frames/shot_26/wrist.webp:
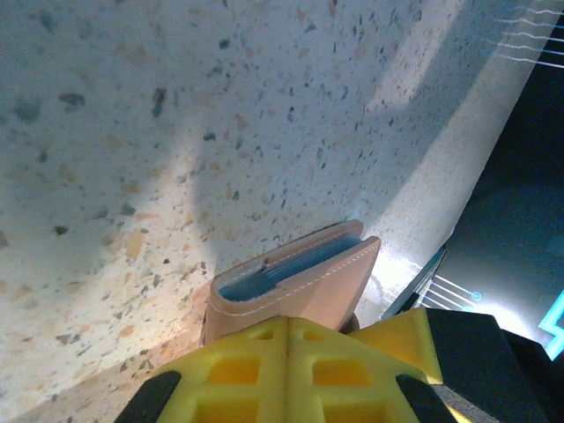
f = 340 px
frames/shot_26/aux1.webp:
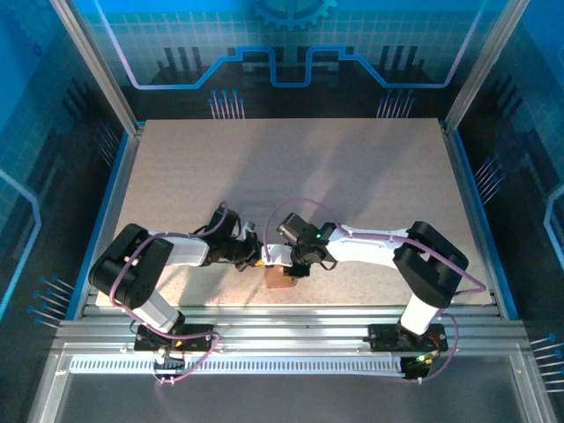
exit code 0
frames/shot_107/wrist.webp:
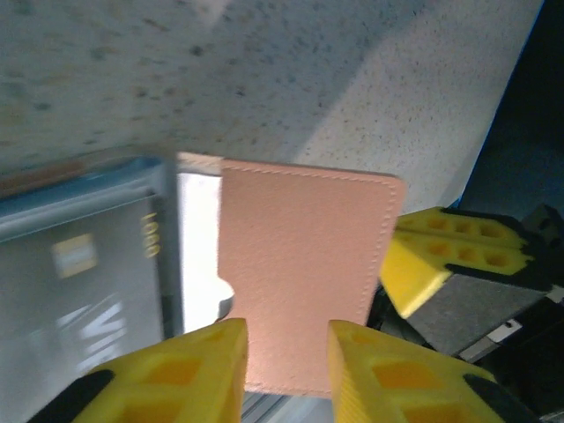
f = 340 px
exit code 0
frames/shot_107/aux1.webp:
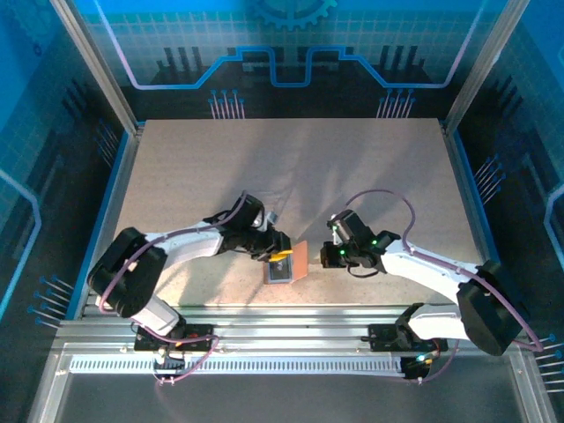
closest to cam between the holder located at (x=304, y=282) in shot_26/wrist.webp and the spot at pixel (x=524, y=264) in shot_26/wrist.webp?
the holder located at (x=304, y=282) in shot_26/wrist.webp
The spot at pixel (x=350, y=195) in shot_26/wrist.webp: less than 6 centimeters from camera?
no
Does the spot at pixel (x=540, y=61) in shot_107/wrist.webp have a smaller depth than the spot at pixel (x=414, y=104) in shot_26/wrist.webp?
no
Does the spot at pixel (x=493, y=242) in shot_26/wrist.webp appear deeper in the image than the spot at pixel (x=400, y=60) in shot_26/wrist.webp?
yes
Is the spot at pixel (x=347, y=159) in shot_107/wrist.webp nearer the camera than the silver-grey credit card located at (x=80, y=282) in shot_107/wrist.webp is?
no
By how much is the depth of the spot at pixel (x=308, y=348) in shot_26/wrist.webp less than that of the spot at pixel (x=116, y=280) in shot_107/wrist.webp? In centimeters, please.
3.2 centimeters
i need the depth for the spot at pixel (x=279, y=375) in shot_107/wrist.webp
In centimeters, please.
14.8 centimeters
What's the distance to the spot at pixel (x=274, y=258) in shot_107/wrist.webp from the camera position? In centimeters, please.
12.8 centimeters
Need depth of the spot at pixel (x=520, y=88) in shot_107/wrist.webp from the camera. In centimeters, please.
53.1 centimeters
